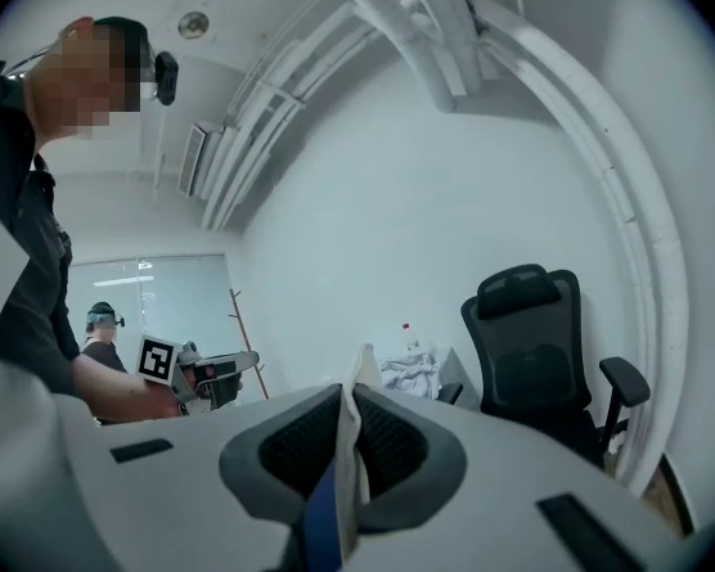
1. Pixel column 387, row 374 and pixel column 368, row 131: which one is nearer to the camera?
pixel column 387, row 374
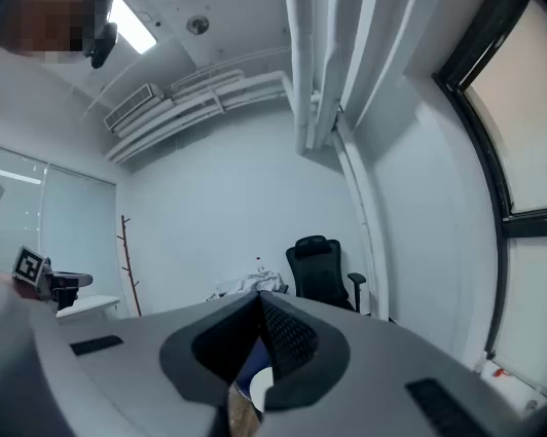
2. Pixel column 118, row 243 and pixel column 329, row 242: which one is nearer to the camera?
pixel column 329, row 242
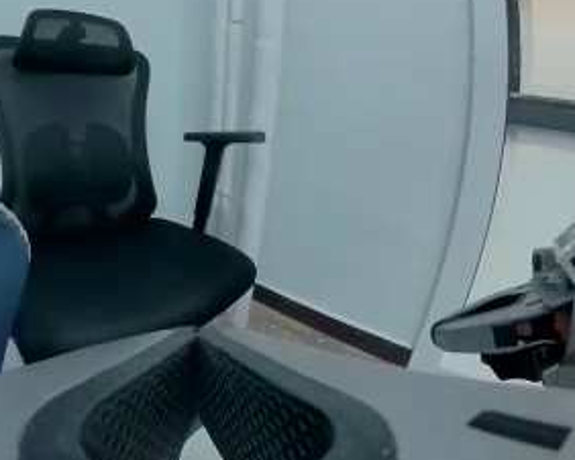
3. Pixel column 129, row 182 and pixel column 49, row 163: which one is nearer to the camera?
pixel column 49, row 163
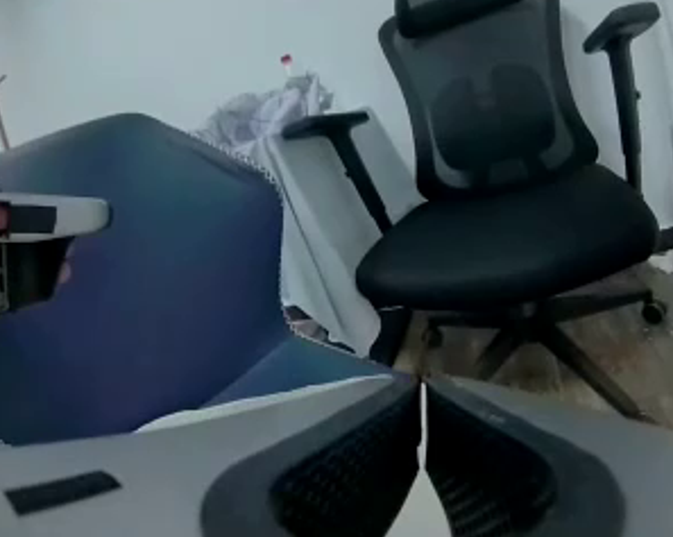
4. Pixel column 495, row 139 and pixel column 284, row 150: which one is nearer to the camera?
pixel column 284, row 150
